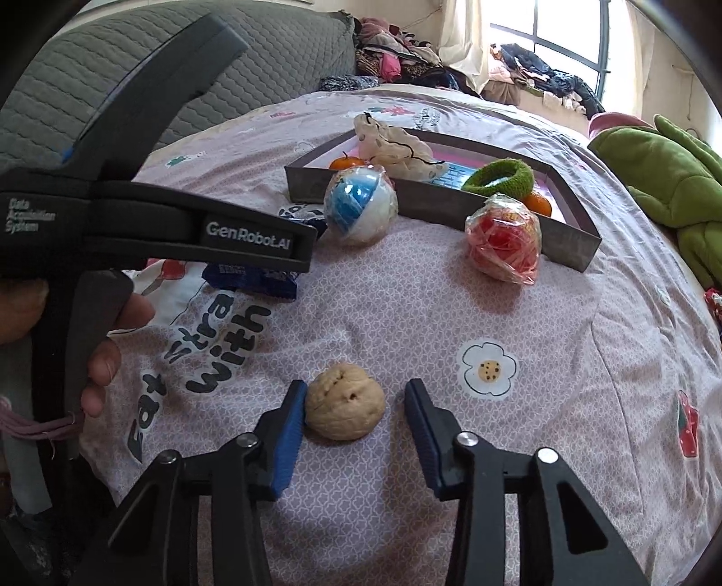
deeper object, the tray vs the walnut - the tray
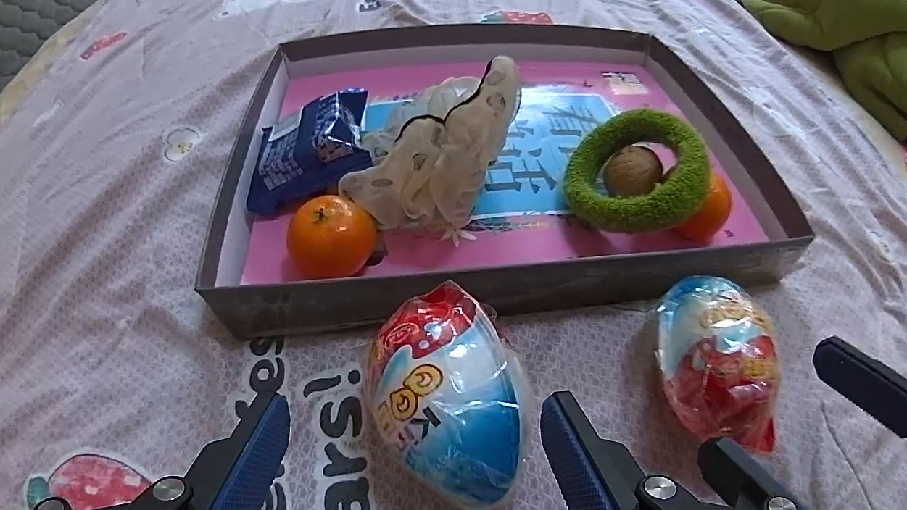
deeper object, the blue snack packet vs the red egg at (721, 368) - the blue snack packet
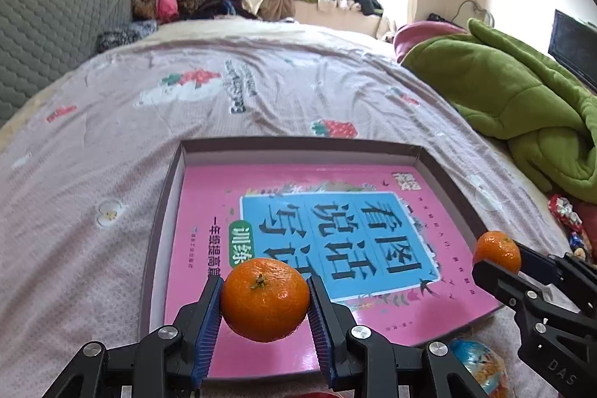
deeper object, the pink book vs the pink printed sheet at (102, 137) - the pink printed sheet
